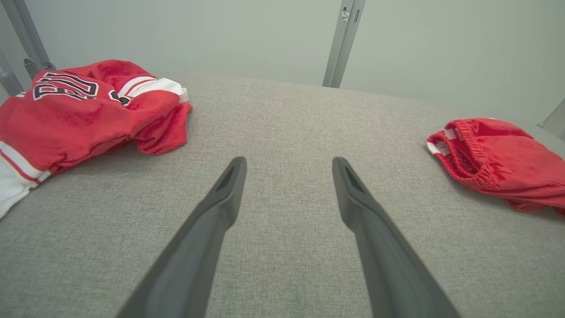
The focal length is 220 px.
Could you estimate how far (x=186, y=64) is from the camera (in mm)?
648

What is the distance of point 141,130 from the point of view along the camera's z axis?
202 millimetres

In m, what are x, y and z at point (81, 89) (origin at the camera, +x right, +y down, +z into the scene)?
(-0.226, -0.071, 0.233)

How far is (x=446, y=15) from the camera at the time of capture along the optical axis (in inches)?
23.63

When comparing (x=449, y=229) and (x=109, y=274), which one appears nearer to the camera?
(x=109, y=274)

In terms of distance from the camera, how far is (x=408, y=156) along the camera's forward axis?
0.279m

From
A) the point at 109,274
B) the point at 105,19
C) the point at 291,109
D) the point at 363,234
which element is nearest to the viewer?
the point at 363,234

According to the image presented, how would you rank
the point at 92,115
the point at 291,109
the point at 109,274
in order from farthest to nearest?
the point at 291,109 → the point at 92,115 → the point at 109,274

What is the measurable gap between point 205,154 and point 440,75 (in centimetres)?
83.2

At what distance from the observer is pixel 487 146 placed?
0.853 ft

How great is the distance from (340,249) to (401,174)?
129mm

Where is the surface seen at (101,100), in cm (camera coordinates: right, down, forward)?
(-17.3, -5.1, 20.1)

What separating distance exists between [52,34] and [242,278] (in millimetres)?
869

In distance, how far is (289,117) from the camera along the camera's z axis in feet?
1.039

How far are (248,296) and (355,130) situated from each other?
247 mm

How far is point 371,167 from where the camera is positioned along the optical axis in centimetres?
25.5

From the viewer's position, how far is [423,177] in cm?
25.4

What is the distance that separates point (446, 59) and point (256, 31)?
617 millimetres

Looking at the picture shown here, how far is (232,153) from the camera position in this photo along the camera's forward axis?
245 millimetres

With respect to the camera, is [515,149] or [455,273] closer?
[455,273]

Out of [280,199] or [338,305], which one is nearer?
[338,305]

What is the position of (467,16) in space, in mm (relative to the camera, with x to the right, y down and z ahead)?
(545, -402, 602)

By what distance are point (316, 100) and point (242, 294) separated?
31.0 centimetres
